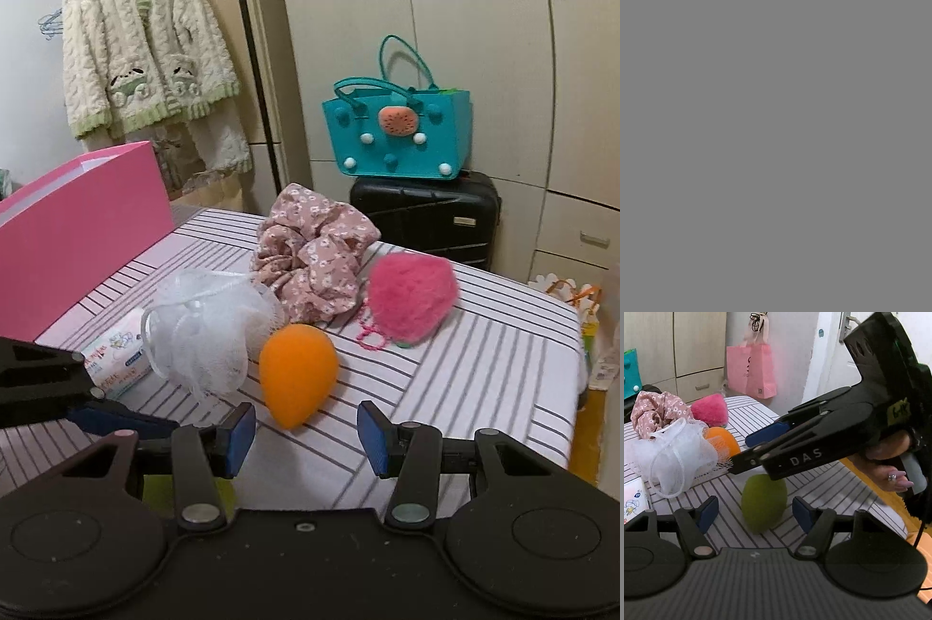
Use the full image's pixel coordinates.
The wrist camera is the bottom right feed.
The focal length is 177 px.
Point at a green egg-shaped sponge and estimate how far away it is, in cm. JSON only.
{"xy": [764, 501], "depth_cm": 13.7}
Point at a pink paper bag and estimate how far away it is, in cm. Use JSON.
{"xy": [750, 370], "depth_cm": 78.8}
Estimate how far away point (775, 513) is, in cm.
14.0
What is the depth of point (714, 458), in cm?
16.9
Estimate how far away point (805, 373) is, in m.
0.641
